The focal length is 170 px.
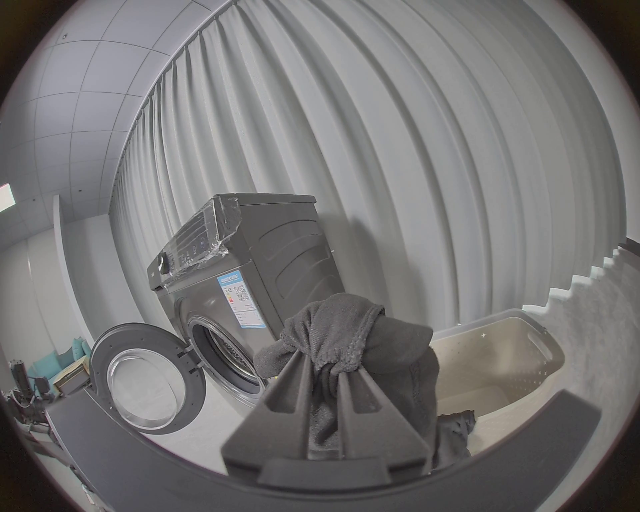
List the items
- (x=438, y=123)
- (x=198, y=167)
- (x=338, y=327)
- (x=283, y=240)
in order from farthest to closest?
(x=198, y=167) → (x=438, y=123) → (x=283, y=240) → (x=338, y=327)

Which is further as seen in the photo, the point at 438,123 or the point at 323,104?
the point at 323,104

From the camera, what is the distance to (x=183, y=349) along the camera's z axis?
479 millimetres

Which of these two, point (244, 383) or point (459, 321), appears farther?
point (459, 321)

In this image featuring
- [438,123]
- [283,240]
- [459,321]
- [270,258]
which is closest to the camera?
[270,258]

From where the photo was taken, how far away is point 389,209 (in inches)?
27.64

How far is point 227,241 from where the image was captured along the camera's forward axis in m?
0.254

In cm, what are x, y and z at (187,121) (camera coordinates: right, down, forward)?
(-97.3, -98.2, 86.0)

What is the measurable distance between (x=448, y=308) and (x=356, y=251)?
20.27 inches

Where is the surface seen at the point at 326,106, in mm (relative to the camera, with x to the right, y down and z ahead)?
(23, -628, 590)

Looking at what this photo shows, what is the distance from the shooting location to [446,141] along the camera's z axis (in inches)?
19.78

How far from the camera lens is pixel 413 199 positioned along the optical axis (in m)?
0.632

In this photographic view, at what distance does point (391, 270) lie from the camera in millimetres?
717

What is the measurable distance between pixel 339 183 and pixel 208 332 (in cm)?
81.4

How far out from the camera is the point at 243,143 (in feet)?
2.679

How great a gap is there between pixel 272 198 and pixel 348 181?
0.417 metres

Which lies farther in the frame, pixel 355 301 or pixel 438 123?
pixel 438 123

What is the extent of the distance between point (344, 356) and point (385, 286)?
726 millimetres

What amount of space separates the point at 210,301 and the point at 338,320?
35.6 centimetres

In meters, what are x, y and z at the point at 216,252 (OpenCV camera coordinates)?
(-0.170, -0.004, 0.258)

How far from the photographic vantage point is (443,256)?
61.8 centimetres

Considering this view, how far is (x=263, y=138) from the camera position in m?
0.758

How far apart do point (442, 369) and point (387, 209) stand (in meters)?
0.632
